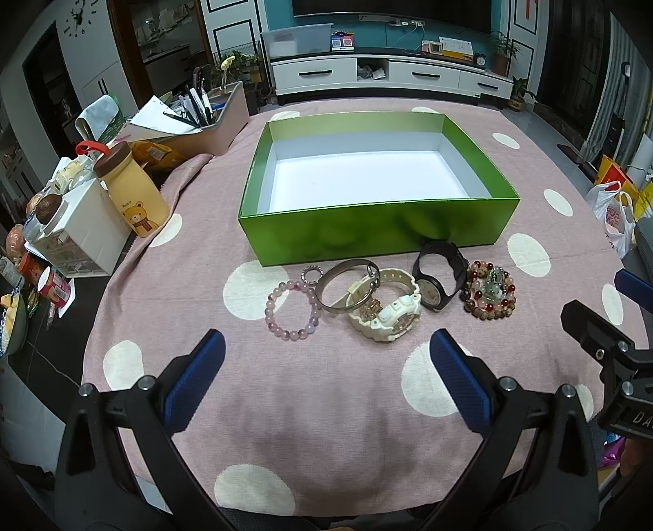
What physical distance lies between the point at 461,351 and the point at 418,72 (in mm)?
2049

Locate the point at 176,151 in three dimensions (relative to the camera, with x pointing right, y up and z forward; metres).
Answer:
(-0.283, 0.203, 0.380)

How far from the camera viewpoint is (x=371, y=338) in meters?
0.209

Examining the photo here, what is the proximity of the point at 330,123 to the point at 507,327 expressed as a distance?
34.3 centimetres

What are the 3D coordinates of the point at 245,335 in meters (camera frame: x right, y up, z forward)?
(-0.076, -0.071, 0.218)

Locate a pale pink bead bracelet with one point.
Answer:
(291, 307)

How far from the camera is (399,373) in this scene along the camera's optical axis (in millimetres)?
188

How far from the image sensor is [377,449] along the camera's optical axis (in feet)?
0.498

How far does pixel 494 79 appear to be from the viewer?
133.7 cm

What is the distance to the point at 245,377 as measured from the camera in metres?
0.194

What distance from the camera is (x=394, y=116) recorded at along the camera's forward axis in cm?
31.9

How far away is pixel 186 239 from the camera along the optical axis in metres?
0.297

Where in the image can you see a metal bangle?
(347, 286)

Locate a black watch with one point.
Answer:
[439,278]

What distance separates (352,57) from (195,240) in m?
1.769

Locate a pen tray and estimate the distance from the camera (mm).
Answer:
(196,127), 368 mm

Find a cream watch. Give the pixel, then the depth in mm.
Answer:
(388,315), 180 mm

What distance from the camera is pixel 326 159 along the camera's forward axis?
1.198 feet

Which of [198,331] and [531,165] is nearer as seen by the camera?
[198,331]

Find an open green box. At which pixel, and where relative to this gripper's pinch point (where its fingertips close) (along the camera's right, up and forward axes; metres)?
(367, 239), offset (0.039, 0.053, 0.103)

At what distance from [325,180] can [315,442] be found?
306mm

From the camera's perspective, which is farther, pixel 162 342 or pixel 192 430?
pixel 162 342

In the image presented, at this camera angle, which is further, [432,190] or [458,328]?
[432,190]
